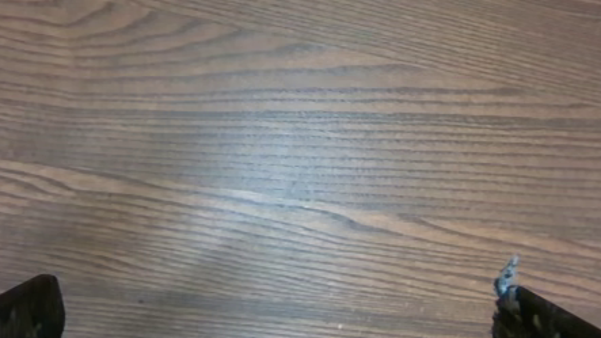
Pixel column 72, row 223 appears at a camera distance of 0.28 meters.
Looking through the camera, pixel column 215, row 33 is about 0.32 meters away.
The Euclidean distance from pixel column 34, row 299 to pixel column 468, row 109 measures 0.35 meters.
